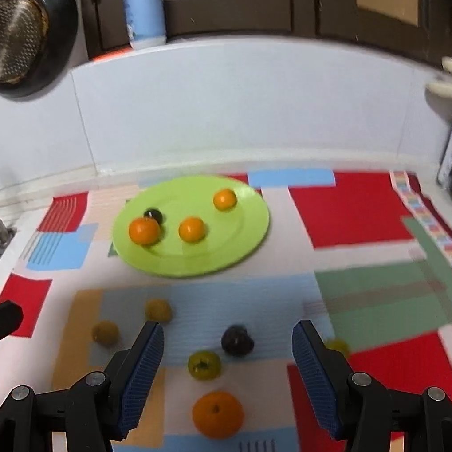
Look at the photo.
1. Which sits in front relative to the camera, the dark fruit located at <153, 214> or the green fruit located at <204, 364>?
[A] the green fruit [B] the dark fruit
[A] the green fruit
